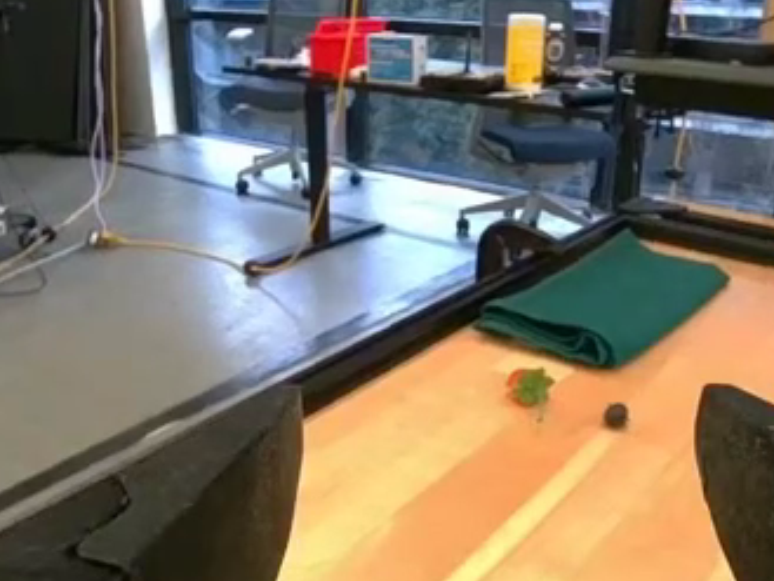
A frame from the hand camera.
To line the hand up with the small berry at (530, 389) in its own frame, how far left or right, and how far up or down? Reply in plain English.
You'd move 49 mm right and 169 mm down.
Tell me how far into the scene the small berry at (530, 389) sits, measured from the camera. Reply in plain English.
That's 486 mm.
